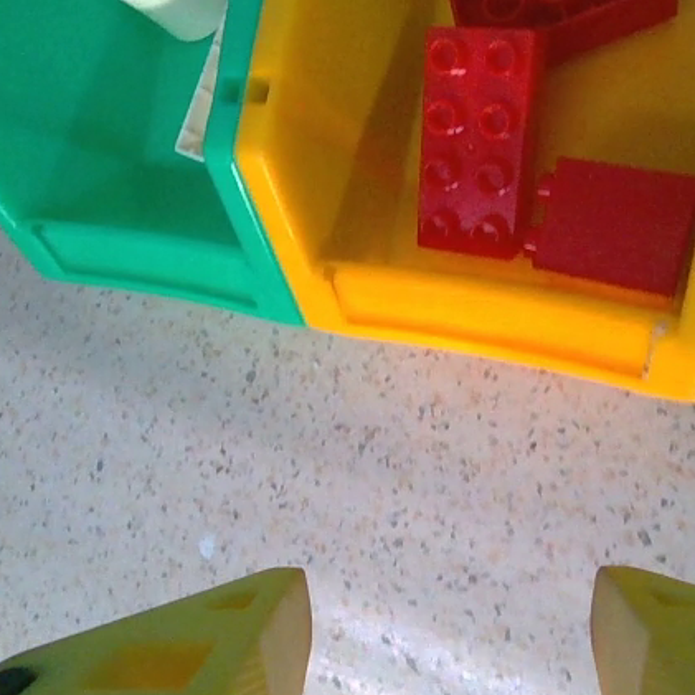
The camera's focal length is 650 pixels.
The sideways direction that takes the gripper toward the red lego located at (x=590, y=2) is right.
Best lateral move for the gripper to clear the yellow bin located at (x=685, y=96): left.
